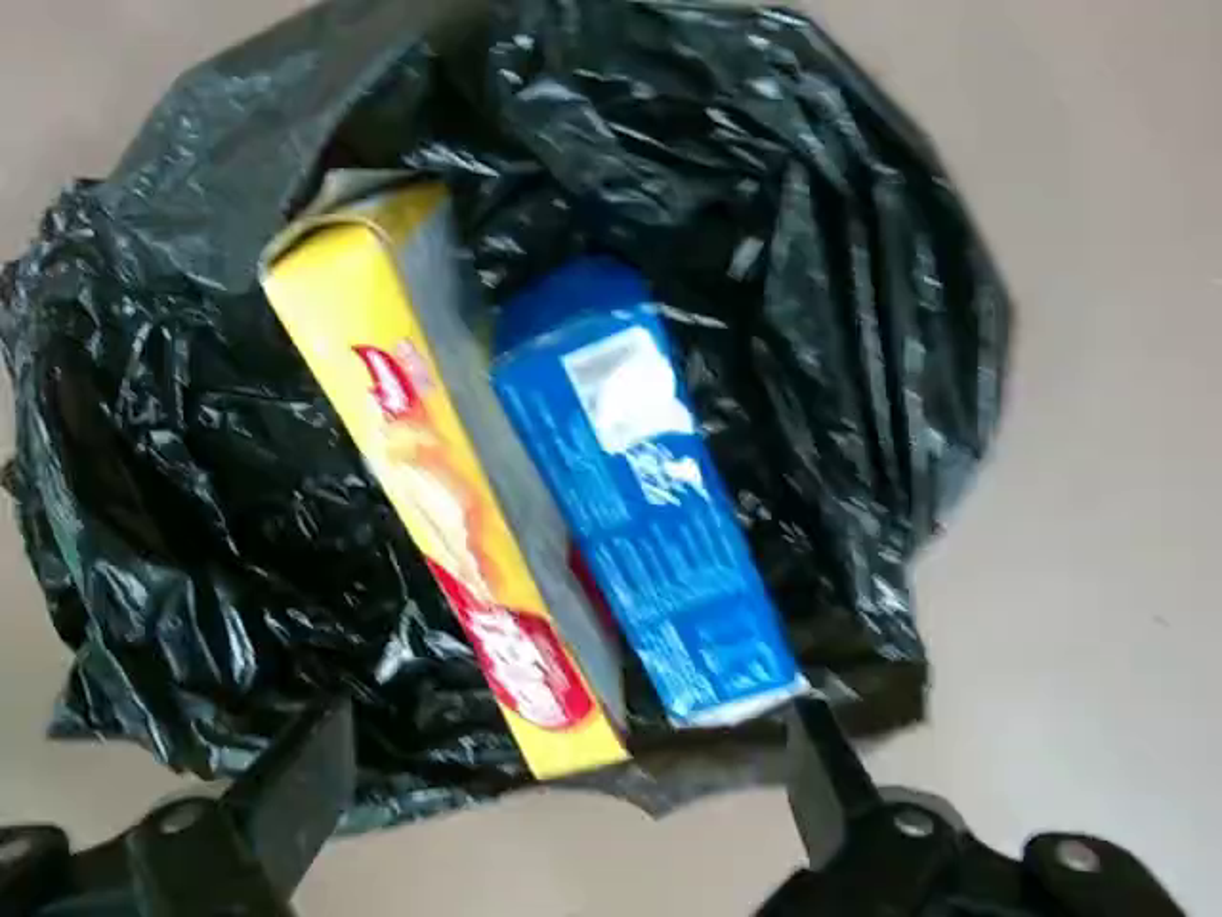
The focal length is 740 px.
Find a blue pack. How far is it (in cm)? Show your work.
Location: (587, 386)
Edges: (570, 525), (714, 468)
Size in the image = √((714 − 570)² + (525 − 468)²) = 155 px
Physical size ≈ 5.1 cm
Depth = focal length × physical size ÷ size in the image = 740 × 5.1 ÷ 155 = 24.3 cm
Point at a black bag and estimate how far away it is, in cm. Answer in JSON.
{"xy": [231, 574], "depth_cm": 31.5}
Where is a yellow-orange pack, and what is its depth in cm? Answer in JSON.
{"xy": [375, 300], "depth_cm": 18.0}
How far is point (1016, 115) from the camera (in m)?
0.245
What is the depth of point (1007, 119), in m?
0.246
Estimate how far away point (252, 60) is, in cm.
20.3
